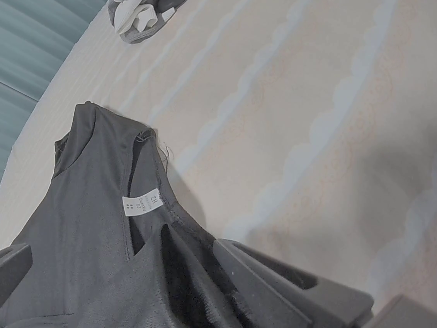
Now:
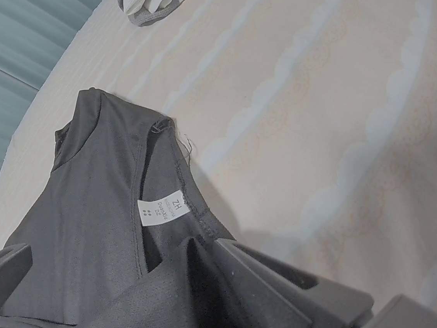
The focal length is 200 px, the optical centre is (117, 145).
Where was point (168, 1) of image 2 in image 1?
[154, 21]
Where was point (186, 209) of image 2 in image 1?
[161, 203]
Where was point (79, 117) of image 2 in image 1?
[76, 129]
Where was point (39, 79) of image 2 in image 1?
[37, 90]
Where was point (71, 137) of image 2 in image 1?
[69, 147]
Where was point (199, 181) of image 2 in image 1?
[173, 181]
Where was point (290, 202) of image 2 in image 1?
[245, 195]
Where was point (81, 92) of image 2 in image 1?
[78, 106]
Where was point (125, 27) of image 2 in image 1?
[118, 43]
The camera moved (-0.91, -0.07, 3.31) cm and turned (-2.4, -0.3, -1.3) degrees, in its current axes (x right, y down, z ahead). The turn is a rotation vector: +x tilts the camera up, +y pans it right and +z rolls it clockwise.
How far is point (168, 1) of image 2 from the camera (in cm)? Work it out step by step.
In image 1: (154, 21)
Lens distortion: too large to triangulate
Depth by eye ≈ 25.8 cm
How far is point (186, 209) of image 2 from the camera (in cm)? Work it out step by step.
In image 1: (161, 203)
Lens distortion: too large to triangulate
Depth by eye ≈ 12.2 cm
